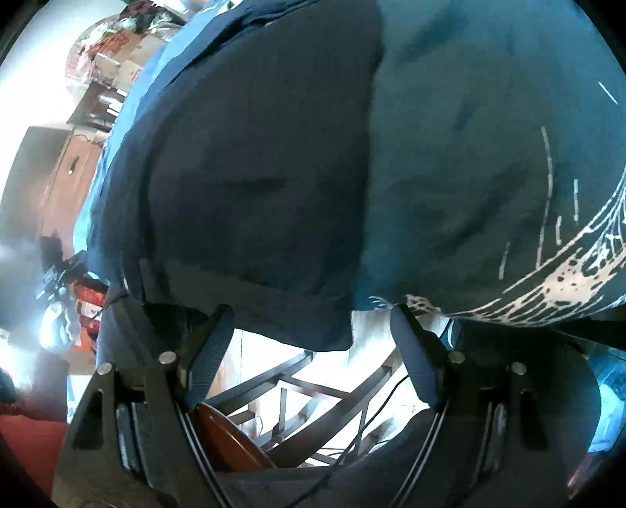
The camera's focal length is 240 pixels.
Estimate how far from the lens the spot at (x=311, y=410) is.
727 mm.
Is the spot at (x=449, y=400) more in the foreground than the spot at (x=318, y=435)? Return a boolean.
True
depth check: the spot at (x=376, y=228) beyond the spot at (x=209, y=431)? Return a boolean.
False
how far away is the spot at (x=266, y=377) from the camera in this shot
532 mm.
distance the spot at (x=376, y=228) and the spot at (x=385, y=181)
24 mm.
